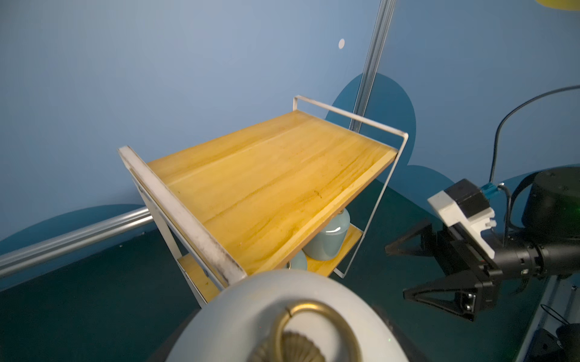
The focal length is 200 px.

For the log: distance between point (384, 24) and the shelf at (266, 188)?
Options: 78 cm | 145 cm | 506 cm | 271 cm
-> 78 cm
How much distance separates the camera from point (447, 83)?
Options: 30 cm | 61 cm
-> 61 cm
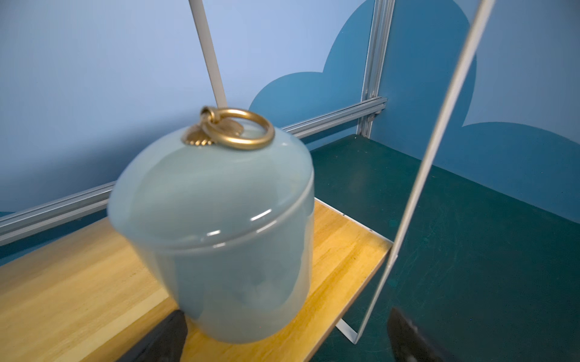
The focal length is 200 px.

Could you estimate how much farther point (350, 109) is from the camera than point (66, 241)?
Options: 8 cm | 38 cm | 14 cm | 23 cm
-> 38 cm
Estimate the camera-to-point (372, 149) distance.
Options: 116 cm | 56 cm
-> 56 cm
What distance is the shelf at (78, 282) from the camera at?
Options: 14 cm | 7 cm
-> 14 cm
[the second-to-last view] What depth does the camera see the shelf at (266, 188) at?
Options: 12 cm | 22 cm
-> 22 cm
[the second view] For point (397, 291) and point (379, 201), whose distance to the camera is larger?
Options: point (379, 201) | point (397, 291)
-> point (379, 201)
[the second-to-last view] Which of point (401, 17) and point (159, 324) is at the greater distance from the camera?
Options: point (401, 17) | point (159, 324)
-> point (401, 17)
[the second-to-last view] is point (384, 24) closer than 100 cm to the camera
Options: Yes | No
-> Yes
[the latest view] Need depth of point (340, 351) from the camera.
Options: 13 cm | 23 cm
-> 23 cm
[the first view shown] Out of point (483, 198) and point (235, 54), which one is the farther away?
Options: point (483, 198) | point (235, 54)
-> point (235, 54)
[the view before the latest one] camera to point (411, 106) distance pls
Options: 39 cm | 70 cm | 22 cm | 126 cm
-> 70 cm
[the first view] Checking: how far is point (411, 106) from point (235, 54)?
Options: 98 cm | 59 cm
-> 59 cm
